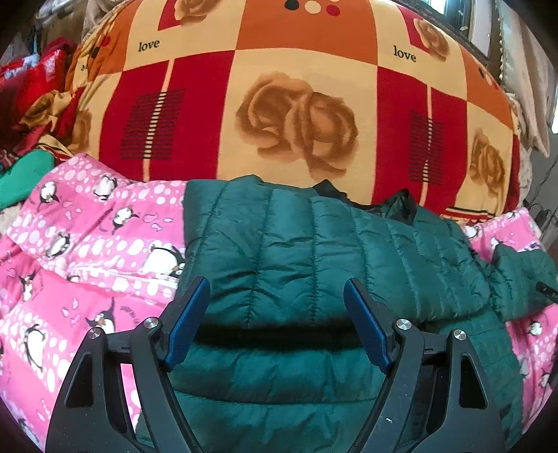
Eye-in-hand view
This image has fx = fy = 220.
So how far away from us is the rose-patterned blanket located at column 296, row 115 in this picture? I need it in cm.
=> 31.5cm
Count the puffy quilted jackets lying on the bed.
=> One jacket
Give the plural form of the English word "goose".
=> The plural of "goose" is "geese".
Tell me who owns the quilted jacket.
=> I can't tell who owns the jacket from a photo.
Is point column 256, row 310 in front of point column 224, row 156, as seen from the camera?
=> yes
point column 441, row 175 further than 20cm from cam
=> yes
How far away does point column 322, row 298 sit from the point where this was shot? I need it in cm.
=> 15.1cm
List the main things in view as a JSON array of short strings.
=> ["dark green quilted jacket", "pink penguin-print fabric", "orange and red rose-patterned blanket", "black gripper fingers"]
